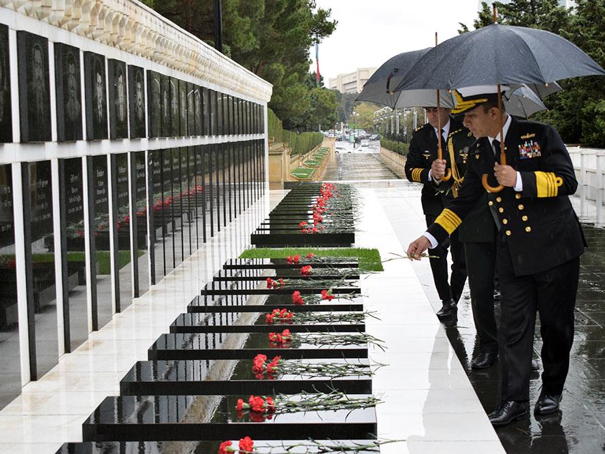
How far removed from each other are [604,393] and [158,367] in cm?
278

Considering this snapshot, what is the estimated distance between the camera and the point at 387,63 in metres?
9.31

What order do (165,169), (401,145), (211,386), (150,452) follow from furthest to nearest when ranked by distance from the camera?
(401,145)
(165,169)
(211,386)
(150,452)

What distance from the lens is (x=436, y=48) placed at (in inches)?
231

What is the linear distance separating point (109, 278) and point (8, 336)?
2748 millimetres

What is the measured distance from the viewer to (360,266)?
1103cm

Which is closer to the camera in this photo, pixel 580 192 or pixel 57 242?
pixel 57 242

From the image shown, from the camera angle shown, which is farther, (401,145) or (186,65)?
(401,145)

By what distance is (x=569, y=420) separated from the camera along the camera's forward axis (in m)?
5.68

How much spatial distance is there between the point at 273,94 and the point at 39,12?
36.9m

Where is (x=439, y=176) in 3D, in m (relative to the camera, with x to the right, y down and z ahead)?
(1.09, -0.40, 7.85)

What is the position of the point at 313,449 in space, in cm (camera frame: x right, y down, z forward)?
(5, 100, 447)

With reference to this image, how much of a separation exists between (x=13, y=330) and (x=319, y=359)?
6.58 feet

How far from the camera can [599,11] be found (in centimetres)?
2755

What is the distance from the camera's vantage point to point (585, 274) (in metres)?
11.3

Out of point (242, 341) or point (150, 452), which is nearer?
point (150, 452)

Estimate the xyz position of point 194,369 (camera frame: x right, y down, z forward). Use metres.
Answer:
(-0.64, 0.84, 5.81)

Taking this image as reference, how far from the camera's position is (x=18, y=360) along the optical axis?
6.46 metres

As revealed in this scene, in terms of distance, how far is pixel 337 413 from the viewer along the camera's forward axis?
4885mm

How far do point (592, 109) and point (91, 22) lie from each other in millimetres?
21453

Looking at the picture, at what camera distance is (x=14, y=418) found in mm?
5890

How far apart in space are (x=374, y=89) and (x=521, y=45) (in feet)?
14.1

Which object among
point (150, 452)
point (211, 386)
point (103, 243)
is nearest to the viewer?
point (150, 452)
